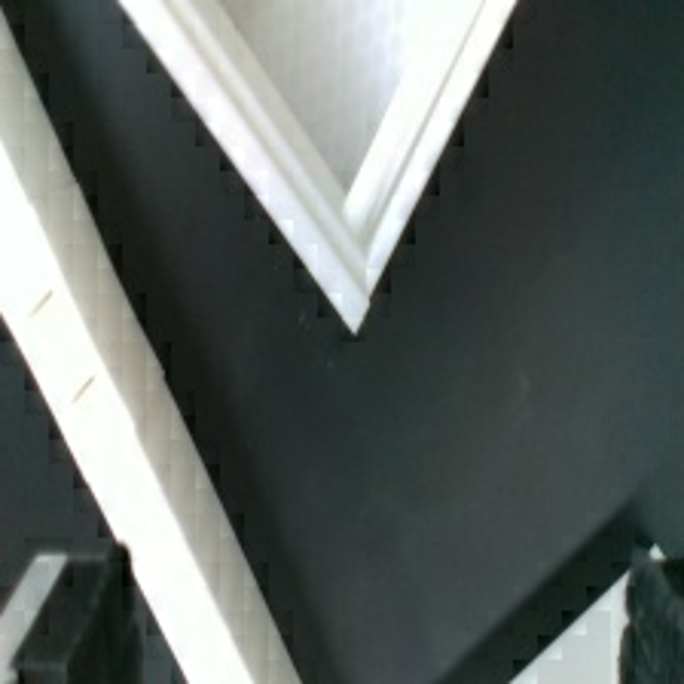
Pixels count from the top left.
- Please tell me the depth of the surface at (474, 312) as seen from the camera. Answer in a sentence.
- The camera is 192 millimeters from the surface at (474, 312).
- Which sits further from the lens, the surface at (401, 181) or the surface at (203, 566)? Answer in a sentence.
- The farther one is the surface at (203, 566).
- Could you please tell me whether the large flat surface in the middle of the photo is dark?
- Yes, the large flat surface is dark.
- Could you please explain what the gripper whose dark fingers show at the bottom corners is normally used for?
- A gripper is normally used for grasping and holding objects.
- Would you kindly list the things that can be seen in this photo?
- There is a dark flat surface, a long white strip on the left, a white-edged corner at the top, a white piece at the lower right, and dark gripper parts in the bottom corners.
- Of the surface at (242, 441) and the long white strip at (108, 429), is the latter farther from the camera? Return a boolean.
- false
